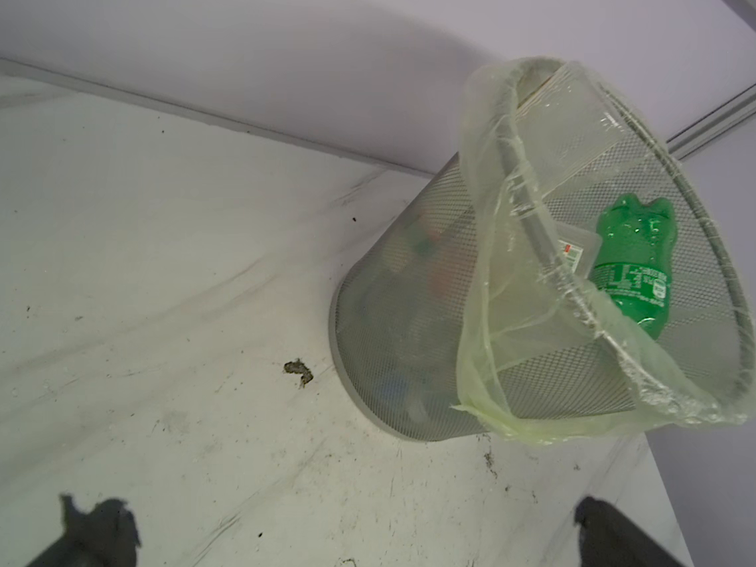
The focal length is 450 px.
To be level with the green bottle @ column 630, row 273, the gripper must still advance 10 in.
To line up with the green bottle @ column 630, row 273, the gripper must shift right.
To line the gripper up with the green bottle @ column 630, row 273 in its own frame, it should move 9 in right and 3 in down.
